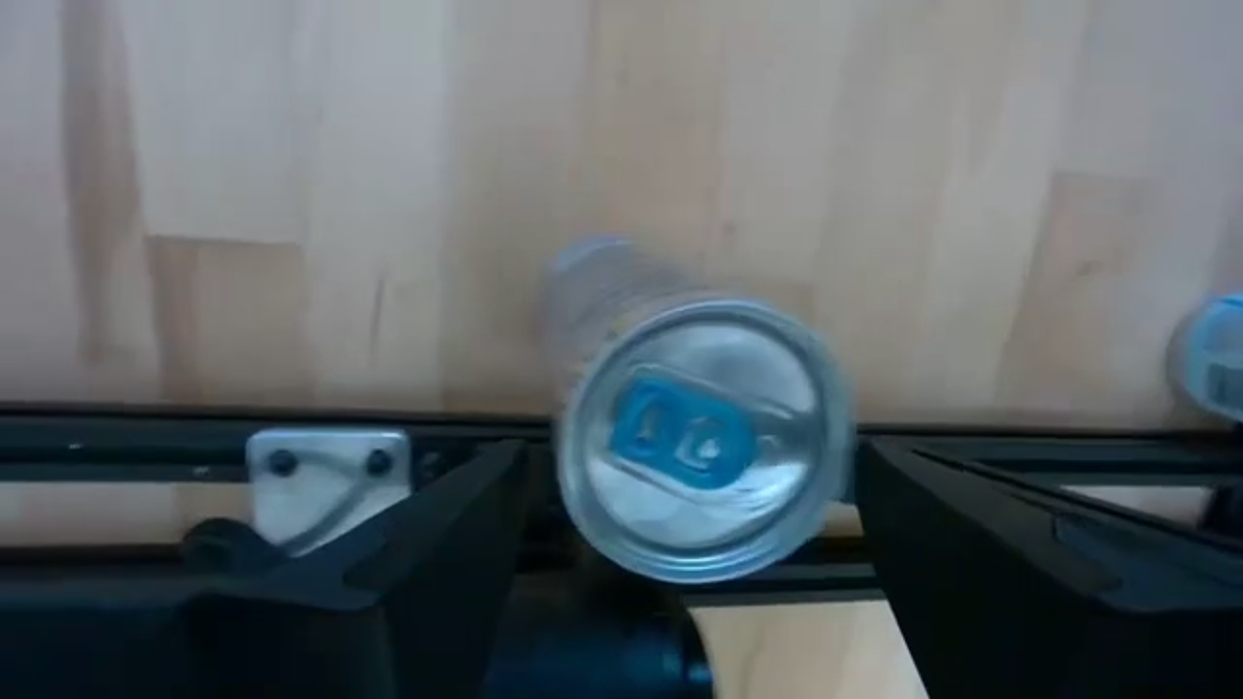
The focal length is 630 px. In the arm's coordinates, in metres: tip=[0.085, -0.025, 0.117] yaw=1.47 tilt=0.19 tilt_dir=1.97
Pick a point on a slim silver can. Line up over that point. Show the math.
Slim silver can: at (704, 465)
Where the gripper would land: (685, 465)
Offset right in the picture ≈ 0.002 m
Offset up in the picture ≈ 0.001 m
Picture right, in the arm's axes = (cos(yaw), sin(yaw)) = (cos(1.47), sin(1.47)) = (0.101, 0.995)
Picture up, in the arm's axes = (-sin(yaw), cos(yaw)) = (-0.995, 0.101)
Move = offset right * picture right + offset up * picture up = 0.002 * (0.101, 0.995) + 0.001 * (-0.995, 0.101) = (-0.001, 0.002) m
Goal = tip + move = (0.085, -0.025) + (-0.001, 0.002) = (0.084, -0.023) m
Distance to move = sqrt((-0.001)^2 + 0.002^2) = 0.002 m
Lined up already (within 0.02 m)? 0.002 < 0.02, so yes
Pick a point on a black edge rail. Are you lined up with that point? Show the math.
Black edge rail: at (1088, 443)
Where the gripper would land: (685, 465)
Offset right in the picture ≈ 0.215 m
Offset up in the picture ≈ -0.064 m (measured in the arm's xy plane; from this camera angle, the point appears above the landing spot)
Picture right, in the arm's axes = (cos(yaw), sin(yaw)) = (cos(1.47), sin(1.47)) = (0.101, 0.995)
Picture up, in the arm's axes = (-sin(yaw), cos(yaw)) = (-0.995, 0.101)
Move = offset right * picture right + offset up * picture up = 0.215 * (0.101, 0.995) + (-0.064) * (-0.995, 0.101) = (0.085, 0.207) m
Goal = tip + move = (0.085, -0.025) + (0.085, 0.207) = (0.170, 0.182) m
Distance to move = sqrt(0.085^2 + 0.207^2) = 0.224 m
Lined up (within 0.02 m)? 0.224 >= 0.02, so no
